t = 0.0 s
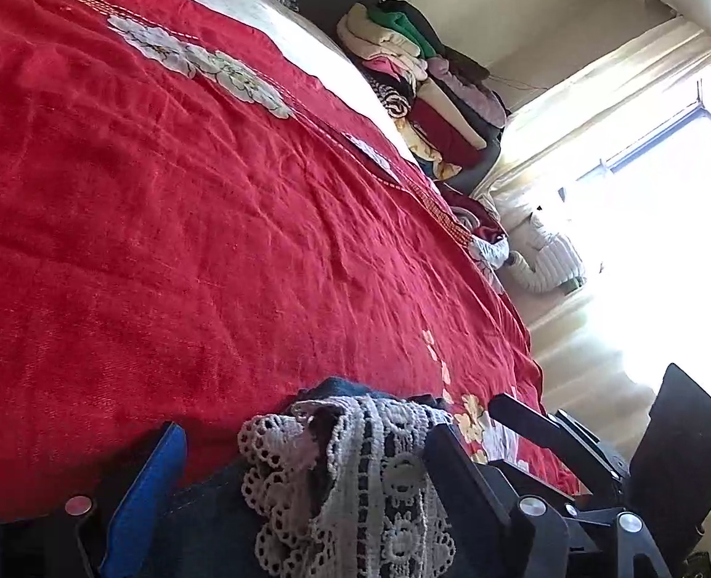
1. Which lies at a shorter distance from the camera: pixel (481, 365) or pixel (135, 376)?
pixel (135, 376)
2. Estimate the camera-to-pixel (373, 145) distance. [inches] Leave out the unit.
21.2
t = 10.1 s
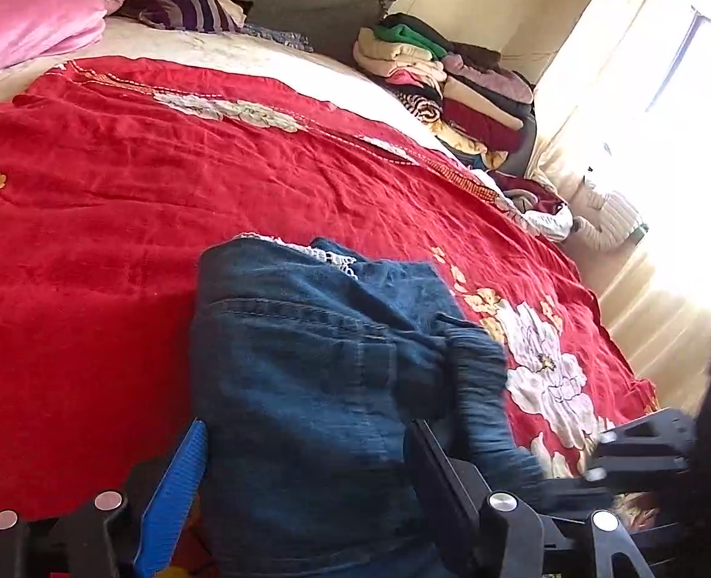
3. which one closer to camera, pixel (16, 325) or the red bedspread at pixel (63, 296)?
pixel (16, 325)
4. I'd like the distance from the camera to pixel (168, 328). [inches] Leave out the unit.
6.5
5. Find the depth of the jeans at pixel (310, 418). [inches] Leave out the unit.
5.0
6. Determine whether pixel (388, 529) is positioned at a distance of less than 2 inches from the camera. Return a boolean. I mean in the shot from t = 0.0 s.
false
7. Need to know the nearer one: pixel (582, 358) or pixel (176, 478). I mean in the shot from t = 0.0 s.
pixel (176, 478)
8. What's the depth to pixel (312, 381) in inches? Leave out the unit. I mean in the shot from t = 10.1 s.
5.4
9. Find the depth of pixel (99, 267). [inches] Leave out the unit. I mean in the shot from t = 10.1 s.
6.6
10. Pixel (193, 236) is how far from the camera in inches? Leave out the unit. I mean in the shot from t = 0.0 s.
5.7
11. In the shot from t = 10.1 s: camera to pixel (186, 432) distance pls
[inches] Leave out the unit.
3.9
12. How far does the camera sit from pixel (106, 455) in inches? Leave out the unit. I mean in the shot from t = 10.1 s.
4.4
